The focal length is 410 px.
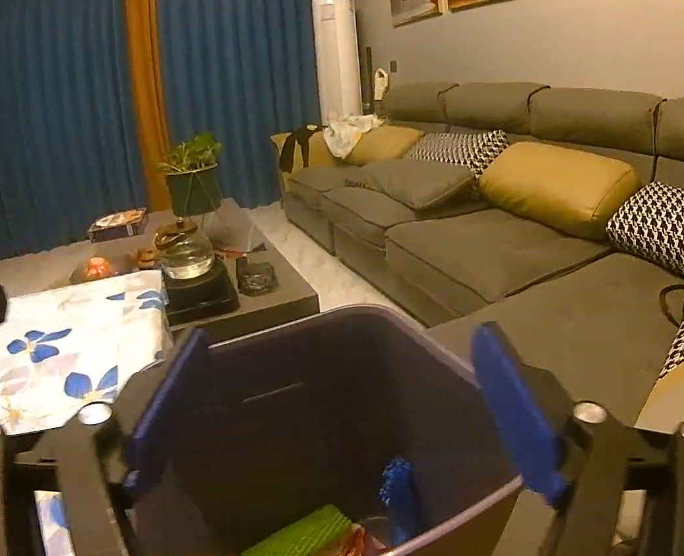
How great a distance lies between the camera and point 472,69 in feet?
6.909

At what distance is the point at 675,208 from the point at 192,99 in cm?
316.8

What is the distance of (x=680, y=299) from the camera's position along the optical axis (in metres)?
0.774

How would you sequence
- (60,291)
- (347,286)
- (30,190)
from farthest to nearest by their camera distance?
(30,190) > (347,286) > (60,291)

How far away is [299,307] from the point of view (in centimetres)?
102.1

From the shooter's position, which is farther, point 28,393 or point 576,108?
point 576,108

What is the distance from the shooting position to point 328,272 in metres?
2.074

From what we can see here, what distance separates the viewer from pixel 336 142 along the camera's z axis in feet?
8.369

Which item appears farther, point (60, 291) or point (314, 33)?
point (314, 33)

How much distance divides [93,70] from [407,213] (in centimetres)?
265.0

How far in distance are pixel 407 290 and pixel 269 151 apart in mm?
2263

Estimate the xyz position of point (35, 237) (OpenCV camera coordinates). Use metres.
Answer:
(-2.510, -0.246, 2.644)

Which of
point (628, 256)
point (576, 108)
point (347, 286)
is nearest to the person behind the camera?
point (628, 256)

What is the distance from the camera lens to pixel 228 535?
1.155ft

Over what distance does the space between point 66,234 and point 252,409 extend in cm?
327.3

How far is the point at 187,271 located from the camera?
0.945m

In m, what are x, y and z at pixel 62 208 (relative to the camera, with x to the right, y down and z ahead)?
(-2.242, -0.488, 2.689)

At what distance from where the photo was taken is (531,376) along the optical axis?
0.301ft

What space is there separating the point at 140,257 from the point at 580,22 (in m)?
2.070

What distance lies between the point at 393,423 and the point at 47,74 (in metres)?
3.409

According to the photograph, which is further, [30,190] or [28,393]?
[30,190]

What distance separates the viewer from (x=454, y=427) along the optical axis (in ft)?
0.902

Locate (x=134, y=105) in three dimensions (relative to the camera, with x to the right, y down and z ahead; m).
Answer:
(-1.622, -1.296, 2.660)
